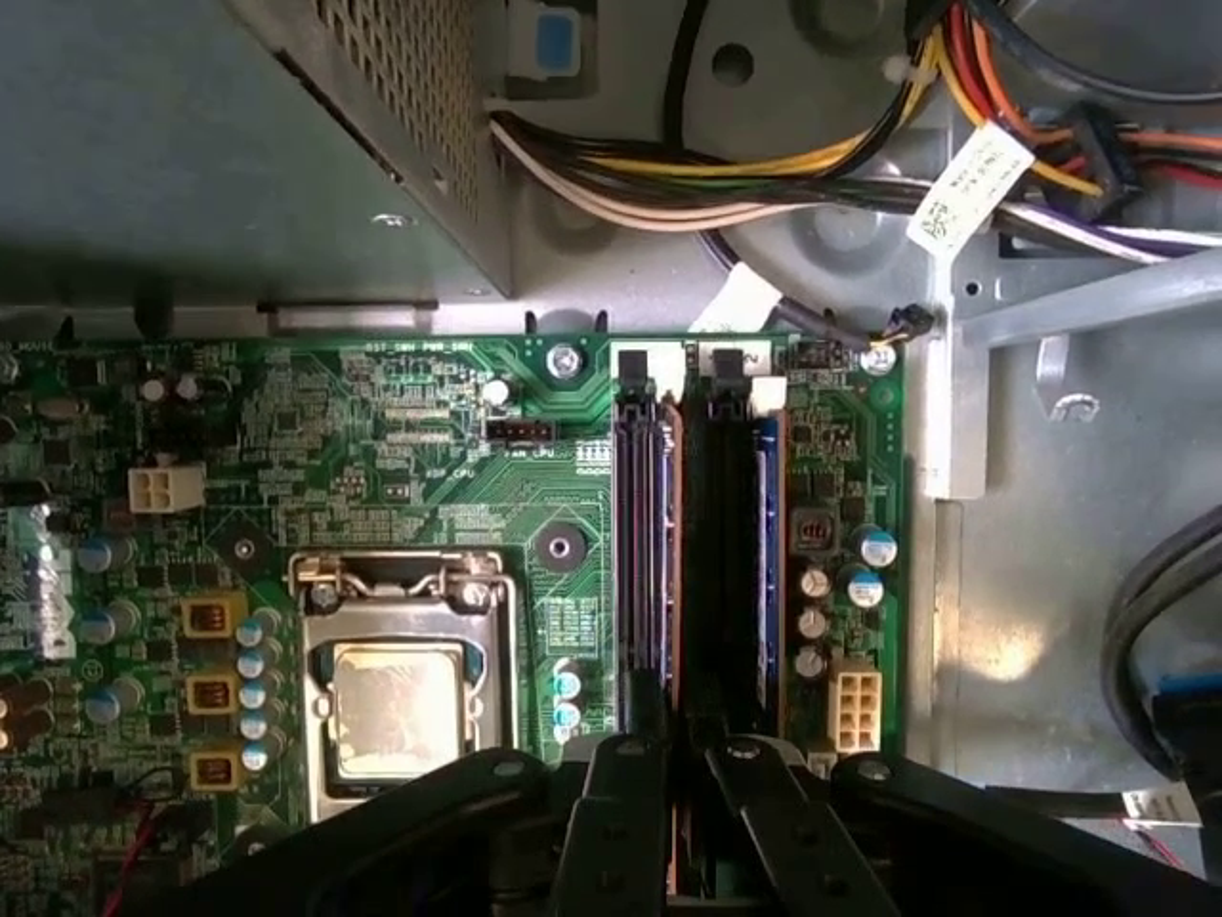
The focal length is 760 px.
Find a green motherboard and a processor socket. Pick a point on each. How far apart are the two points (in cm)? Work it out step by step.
Green motherboard: pixel (312, 572), depth ≈ 17.6 cm
Processor socket: pixel (401, 692), depth ≈ 17.6 cm
Offset in the image plane ≈ 3.5 cm
Depth offset = 17.6 - 17.6 = 0.0 cm
Straight-line distance = √(offset in the image plane² + depth offset²) = √(3.5² + 0.0²) = 3.5 cm
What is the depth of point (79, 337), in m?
0.18
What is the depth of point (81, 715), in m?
0.18
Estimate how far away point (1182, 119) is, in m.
0.17
